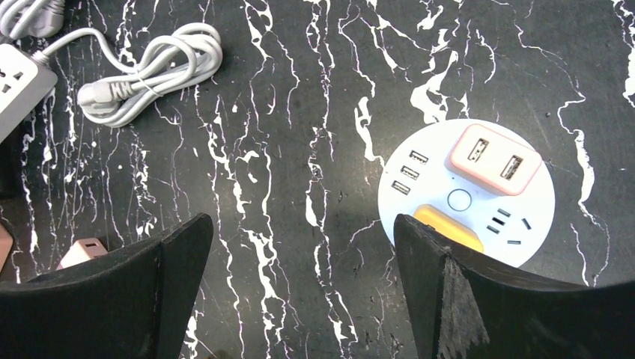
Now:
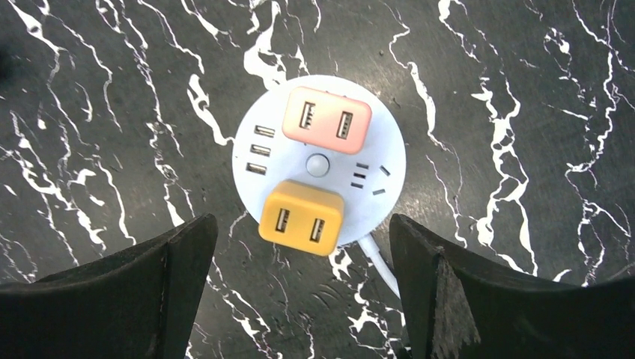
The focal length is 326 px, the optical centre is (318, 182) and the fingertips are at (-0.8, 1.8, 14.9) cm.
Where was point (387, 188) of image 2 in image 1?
[524, 241]
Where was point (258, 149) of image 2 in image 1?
[408, 171]
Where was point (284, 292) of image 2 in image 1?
[383, 309]
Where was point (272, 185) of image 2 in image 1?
[411, 206]
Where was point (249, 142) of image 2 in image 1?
[402, 163]
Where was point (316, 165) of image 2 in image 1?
[458, 199]
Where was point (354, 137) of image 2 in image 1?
[518, 181]
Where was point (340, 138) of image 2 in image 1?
[503, 178]
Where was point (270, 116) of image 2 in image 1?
[427, 146]
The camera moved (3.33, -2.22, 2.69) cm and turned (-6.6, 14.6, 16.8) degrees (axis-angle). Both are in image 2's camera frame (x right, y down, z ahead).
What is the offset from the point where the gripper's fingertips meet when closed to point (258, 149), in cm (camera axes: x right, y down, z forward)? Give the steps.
In image 1: (408, 171)
Lens distortion: small
With the camera's turn undone = (408, 171) rotated by (6.6, -14.6, -16.8) degrees = (312, 121)
Parallax in x = 312 - 258 = 54 px
Pixels from centre = 312 - 318 = -6 px
Depth = (focal length · move right - pixels from centre · move ahead) / parallax = (326 · 3.33 - (-6) · 2.69) / 54 = (1085.58 - (-16.14)) / 54 = 1101.72 / 54 = 20.4 cm
Right of the camera = (x - centre x) · depth / focal length = (258 - 318) · 20.4 / 326 = -3.8 cm
Down from the camera = (y - centre y) · depth / focal length = (149 - 182) · 20.4 / 326 = -2.1 cm
From the fingertips = (right, down, depth) - fingertips = (-3.8, -2.1, 20.4) - (-0.8, 1.8, 14.9) = (-3.0, -3.9, 5.5) cm
Between the fingers? no
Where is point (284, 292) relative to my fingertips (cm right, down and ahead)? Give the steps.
In image 1: (383, 309)
Lens distortion: small
With the camera's turn undone = (383, 309) rotated by (6.6, -14.6, -16.8) degrees = (326, 254)
Parallax in x = 326 - 284 = 42 px
Pixels from centre = 326 - 318 = 8 px
Depth = (focal length · move right - pixels from centre · move ahead) / parallax = (326 · 3.33 - 8 · 2.69) / 42 = (1085.58 - 21.52) / 42 = 1064.06 / 42 = 25.3 cm
Right of the camera = (x - centre x) · depth / focal length = (284 - 318) · 25.3 / 326 = -2.6 cm
Down from the camera = (y - centre y) · depth / focal length = (292 - 182) · 25.3 / 326 = 8.5 cm
From the fingertips = (right, down, depth) - fingertips = (-2.6, 8.5, 25.3) - (-0.8, 1.8, 14.9) = (-1.8, 6.7, 10.4) cm
Between the fingers? no
